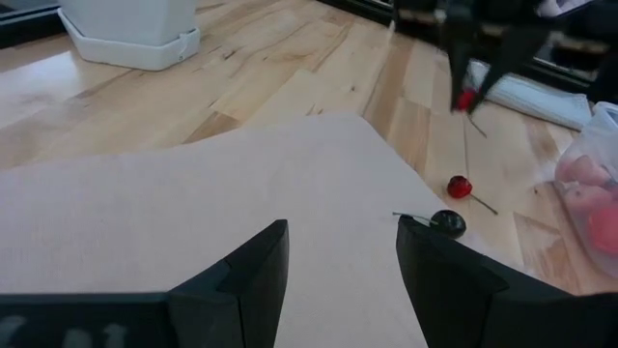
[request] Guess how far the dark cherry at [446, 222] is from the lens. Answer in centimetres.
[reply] about 23.7 centimetres
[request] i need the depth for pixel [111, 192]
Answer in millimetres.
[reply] about 205 millimetres
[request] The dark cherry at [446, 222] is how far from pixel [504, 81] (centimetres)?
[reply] about 38.1 centimetres
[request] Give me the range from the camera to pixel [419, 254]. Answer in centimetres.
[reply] about 8.7 centimetres
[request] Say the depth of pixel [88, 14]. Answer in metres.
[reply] about 0.277 metres
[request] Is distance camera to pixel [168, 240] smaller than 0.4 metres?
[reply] yes
